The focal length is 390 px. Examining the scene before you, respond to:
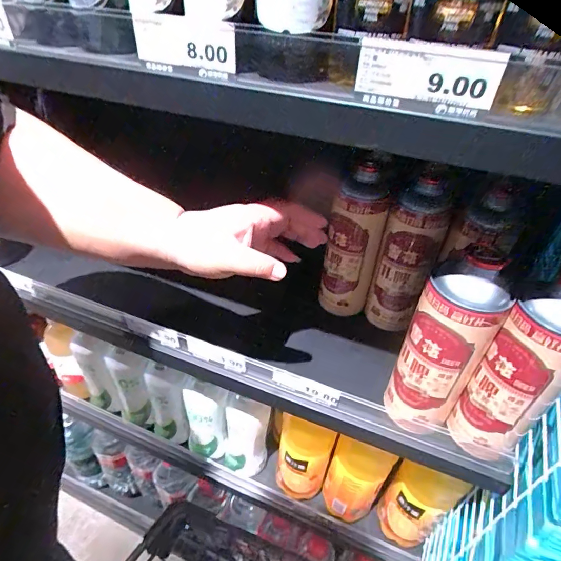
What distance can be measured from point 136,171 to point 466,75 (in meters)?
0.310

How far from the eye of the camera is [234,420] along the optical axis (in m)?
0.693

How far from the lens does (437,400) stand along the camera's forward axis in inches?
17.06

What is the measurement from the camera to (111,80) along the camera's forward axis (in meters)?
0.343

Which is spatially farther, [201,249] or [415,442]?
[415,442]

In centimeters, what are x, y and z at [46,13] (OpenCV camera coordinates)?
(-21.0, -24.0, 34.6)

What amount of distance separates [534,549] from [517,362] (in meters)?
0.203

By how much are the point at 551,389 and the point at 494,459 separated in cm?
13.1

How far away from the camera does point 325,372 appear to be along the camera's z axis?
56.2cm

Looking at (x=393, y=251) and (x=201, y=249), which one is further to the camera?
(x=393, y=251)

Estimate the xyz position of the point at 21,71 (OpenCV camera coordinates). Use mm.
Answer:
(-255, -206, 380)

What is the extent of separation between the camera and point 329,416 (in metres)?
0.505

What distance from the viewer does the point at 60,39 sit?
1.149 ft

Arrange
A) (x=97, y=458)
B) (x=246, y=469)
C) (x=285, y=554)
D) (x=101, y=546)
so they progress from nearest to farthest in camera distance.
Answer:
(x=285, y=554) → (x=246, y=469) → (x=97, y=458) → (x=101, y=546)

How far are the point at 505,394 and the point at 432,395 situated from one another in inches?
2.84

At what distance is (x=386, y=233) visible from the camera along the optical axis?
52.5 cm

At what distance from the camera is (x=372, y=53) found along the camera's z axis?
0.845ft

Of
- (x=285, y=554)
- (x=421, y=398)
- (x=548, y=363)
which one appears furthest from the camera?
(x=285, y=554)

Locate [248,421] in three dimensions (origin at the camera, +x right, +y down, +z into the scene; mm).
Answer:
(-56, 245, 671)

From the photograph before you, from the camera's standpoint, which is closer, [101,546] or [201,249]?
[201,249]

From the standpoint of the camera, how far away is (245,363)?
530mm

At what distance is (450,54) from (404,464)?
59.6 centimetres

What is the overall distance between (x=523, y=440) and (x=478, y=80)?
41.0 centimetres
